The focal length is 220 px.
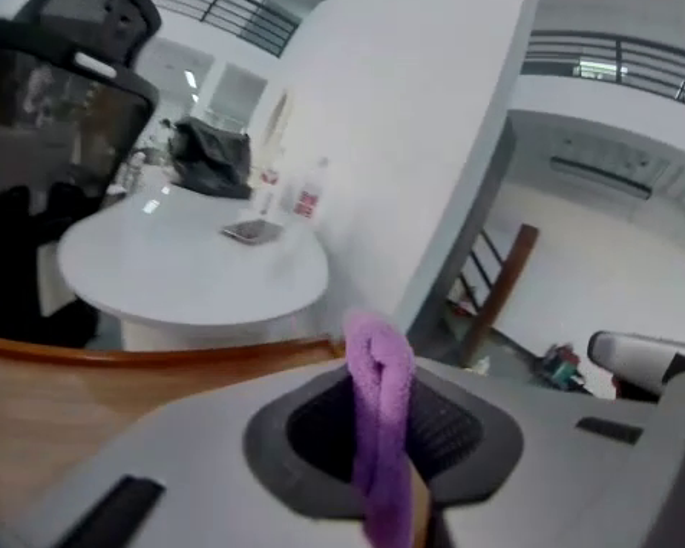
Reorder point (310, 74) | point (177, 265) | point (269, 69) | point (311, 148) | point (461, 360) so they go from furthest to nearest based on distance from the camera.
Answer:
point (269, 69) → point (461, 360) → point (310, 74) → point (311, 148) → point (177, 265)

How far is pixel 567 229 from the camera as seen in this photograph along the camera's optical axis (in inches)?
70.87

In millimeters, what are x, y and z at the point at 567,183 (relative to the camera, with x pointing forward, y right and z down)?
(1736, 2839, -1113)

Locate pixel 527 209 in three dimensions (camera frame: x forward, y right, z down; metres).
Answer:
(2.172, 2.431, -0.827)

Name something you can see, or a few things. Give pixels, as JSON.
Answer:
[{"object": "cloth", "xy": [382, 390]}]

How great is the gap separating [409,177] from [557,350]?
3068 mm

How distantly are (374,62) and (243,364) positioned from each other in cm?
106.0

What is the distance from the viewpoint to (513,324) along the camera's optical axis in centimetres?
235.2

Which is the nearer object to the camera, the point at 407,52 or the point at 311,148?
the point at 407,52

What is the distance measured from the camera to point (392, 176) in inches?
20.61

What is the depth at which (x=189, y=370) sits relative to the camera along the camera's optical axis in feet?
0.707

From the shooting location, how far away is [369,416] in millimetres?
89

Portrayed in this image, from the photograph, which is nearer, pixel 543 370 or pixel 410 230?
pixel 410 230

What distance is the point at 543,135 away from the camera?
152.5cm

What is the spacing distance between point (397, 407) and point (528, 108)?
7.784ft

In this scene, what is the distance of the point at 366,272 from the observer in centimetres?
56.8

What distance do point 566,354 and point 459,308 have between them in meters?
1.617

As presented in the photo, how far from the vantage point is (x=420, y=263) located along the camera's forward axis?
44.8 cm
